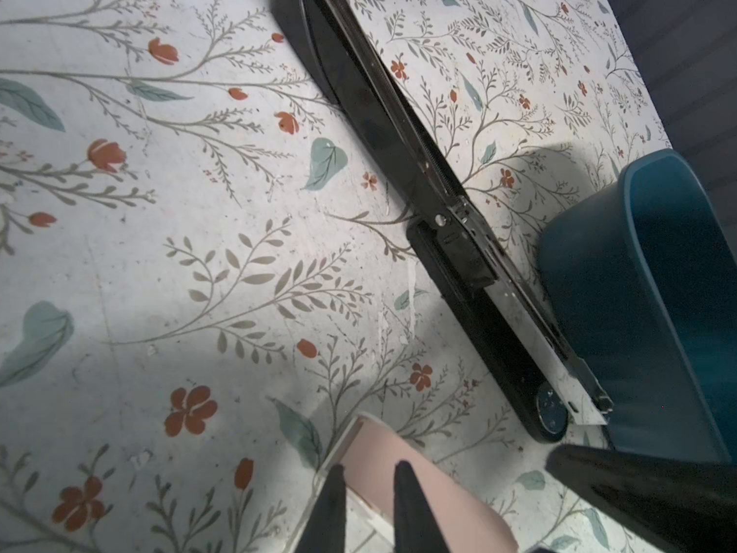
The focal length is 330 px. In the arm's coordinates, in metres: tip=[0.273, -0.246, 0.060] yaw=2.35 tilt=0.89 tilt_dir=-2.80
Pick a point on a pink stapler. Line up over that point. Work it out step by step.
Pink stapler: pixel (377, 441)
Going straight down, the gripper lands at: (310, 461)
Error right in the image: about 0.015 m
Error up in the image: about 0.008 m
Image right, in the arm's axes = (cos(yaw), sin(yaw)) = (cos(2.35), sin(2.35)) = (-0.703, 0.711)
Image up, in the arm's axes = (-sin(yaw), cos(yaw)) = (-0.711, -0.703)
Move = error right * image right + error up * image up = 0.015 * (-0.703, 0.711) + 0.008 * (-0.711, -0.703) = (-0.016, 0.005) m
Goal = tip + move = (0.273, -0.246) + (-0.016, 0.005) = (0.257, -0.241) m
Distance to move = sqrt((-0.016)^2 + 0.005^2) = 0.017 m
Lined up already (within 0.02 m)? 0.017 < 0.02, so yes
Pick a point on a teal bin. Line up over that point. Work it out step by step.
Teal bin: pixel (611, 304)
Going straight down, the gripper lands at: (310, 461)
Error right in the image: about 0.173 m
Error up in the image: about 0.075 m
Image right, in the arm's axes = (cos(yaw), sin(yaw)) = (cos(2.35), sin(2.35)) = (-0.703, 0.711)
Image up, in the arm's axes = (-sin(yaw), cos(yaw)) = (-0.711, -0.703)
Move = error right * image right + error up * image up = 0.173 * (-0.703, 0.711) + 0.075 * (-0.711, -0.703) = (-0.175, 0.070) m
Goal = tip + move = (0.273, -0.246) + (-0.175, 0.070) = (0.098, -0.176) m
Distance to move = sqrt((-0.175)^2 + 0.070^2) = 0.188 m
Lined up already (within 0.02 m)? 0.188 >= 0.02, so no
